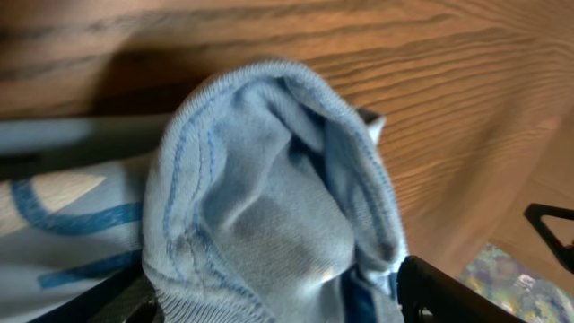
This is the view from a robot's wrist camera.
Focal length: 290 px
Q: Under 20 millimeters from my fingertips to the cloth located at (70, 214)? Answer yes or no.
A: no
